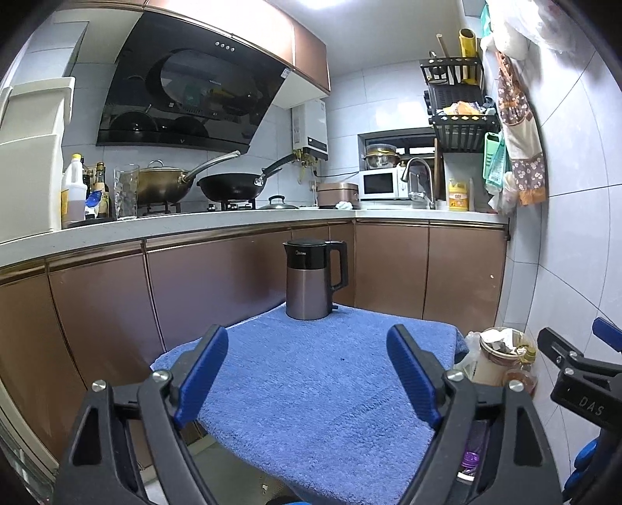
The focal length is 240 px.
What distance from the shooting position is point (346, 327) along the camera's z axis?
661 mm

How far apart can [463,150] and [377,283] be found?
117.2cm

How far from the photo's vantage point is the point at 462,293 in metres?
1.08

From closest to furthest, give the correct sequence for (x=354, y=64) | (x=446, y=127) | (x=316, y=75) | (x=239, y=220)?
1. (x=239, y=220)
2. (x=446, y=127)
3. (x=316, y=75)
4. (x=354, y=64)

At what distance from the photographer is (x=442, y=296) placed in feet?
3.77

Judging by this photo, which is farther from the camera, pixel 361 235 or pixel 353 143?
pixel 353 143

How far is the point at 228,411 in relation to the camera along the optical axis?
338 millimetres

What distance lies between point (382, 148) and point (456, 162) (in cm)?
60.1

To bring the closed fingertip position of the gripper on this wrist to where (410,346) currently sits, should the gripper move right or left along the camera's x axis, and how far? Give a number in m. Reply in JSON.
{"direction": "right", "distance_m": 0.047}

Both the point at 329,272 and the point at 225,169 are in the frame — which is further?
the point at 225,169

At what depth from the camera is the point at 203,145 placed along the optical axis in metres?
1.06

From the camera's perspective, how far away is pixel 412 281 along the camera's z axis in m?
1.24

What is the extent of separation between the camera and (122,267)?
1.369ft

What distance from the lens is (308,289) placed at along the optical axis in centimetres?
71.8

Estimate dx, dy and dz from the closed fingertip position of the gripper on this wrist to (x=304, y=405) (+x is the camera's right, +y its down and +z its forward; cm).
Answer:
(-0.5, 21.6, 22.9)

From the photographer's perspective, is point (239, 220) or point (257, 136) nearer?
point (239, 220)

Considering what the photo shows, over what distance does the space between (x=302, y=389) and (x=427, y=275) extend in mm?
1038

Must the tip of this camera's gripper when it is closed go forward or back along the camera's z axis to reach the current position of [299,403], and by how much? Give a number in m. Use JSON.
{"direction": "forward", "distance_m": 0.235}

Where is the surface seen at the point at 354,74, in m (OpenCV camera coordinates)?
(0.426, -1.706, 1.662)

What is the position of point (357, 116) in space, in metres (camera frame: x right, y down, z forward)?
(0.424, -1.243, 1.753)

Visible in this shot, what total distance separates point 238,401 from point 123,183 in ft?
1.86

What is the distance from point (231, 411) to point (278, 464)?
0.14m

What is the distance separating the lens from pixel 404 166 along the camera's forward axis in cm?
163.5

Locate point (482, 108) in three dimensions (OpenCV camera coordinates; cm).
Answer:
(91.8, -80.2, 80.5)

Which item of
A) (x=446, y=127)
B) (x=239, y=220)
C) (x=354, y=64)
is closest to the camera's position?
(x=239, y=220)

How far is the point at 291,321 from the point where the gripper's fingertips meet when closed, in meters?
0.60

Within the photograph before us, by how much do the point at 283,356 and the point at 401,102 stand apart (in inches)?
78.09
